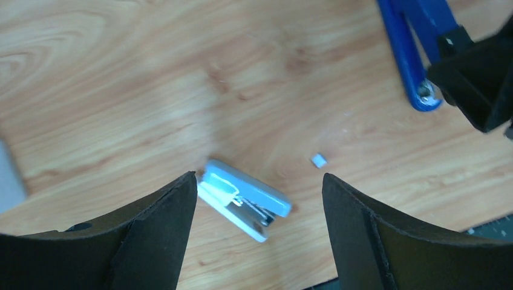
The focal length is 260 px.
the stapler at (244, 199) fingertip range	135 millimetres
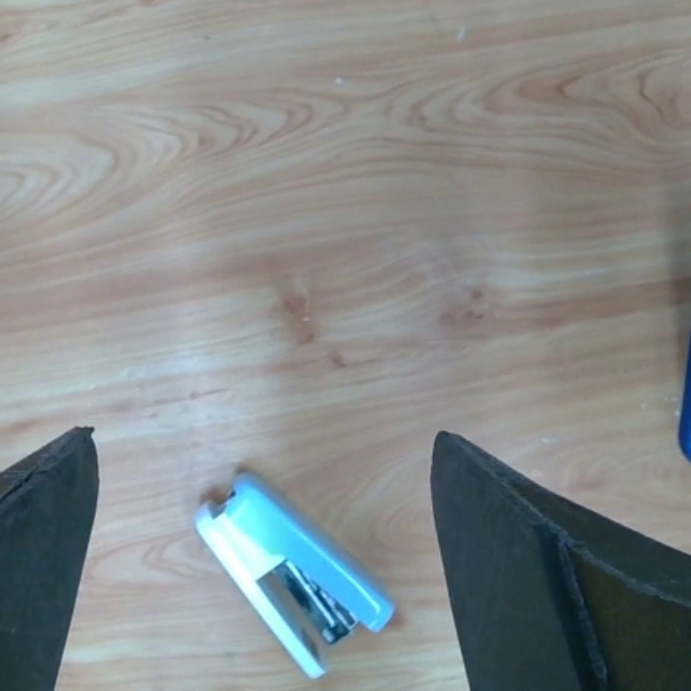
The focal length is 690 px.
the stapler at (315, 596) fingertip range	216 millimetres
